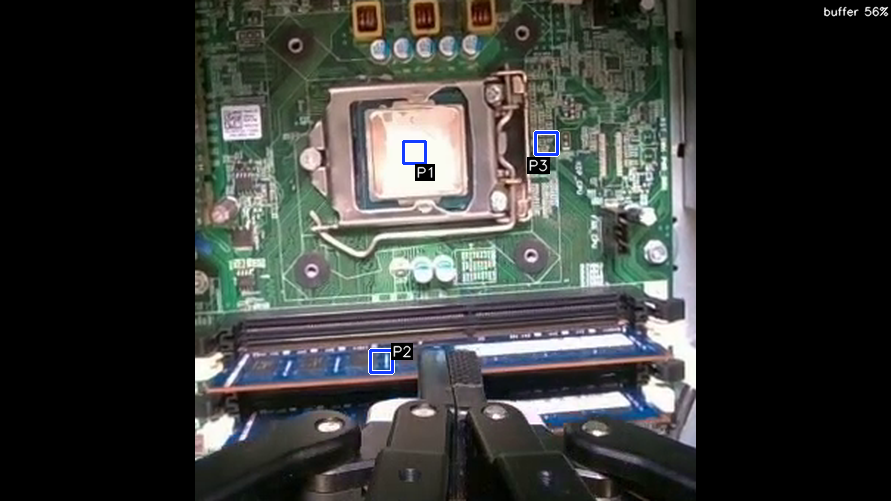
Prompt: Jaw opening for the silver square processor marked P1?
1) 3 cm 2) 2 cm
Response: 1)

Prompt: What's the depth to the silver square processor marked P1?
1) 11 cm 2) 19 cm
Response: 2)

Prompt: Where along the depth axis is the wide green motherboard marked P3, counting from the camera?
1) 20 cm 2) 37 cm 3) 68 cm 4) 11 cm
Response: 1)

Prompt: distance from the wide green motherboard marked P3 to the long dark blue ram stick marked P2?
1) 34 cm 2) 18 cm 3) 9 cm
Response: 3)

